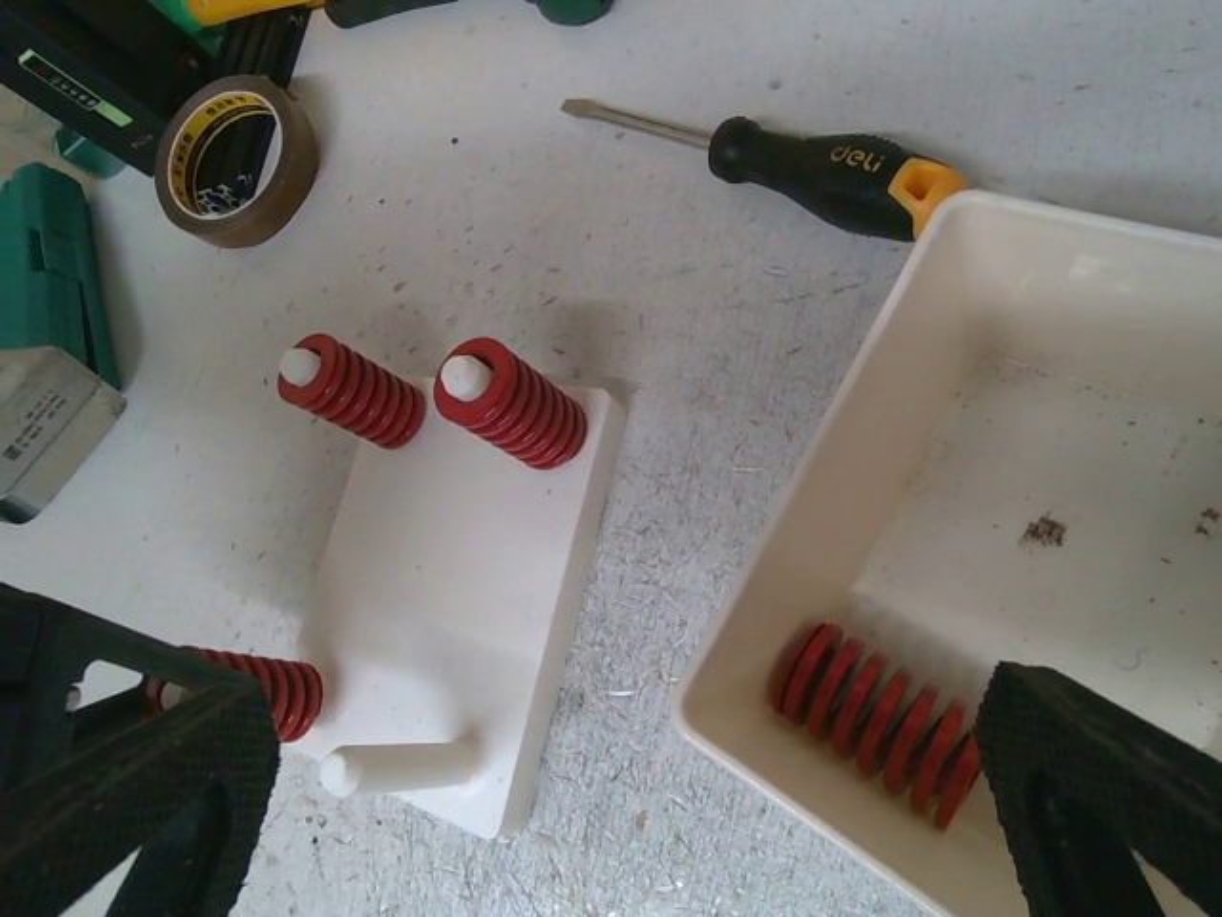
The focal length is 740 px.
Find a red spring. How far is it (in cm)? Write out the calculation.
Pixel: (829, 696)
Opposite edges: (855, 756), (910, 673)
Size in the image = √((910 - 855)² + (756 - 673)²) = 100 px
True size ≈ 2.6 cm
Depth = focal length × true size / size in the image = 740 × 2.6 / 100 = 19.2 cm
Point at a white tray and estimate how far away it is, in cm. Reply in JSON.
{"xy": [1037, 371], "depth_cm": 21.9}
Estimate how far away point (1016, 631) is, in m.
0.201
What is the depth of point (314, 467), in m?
0.349
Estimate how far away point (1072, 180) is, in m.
0.233
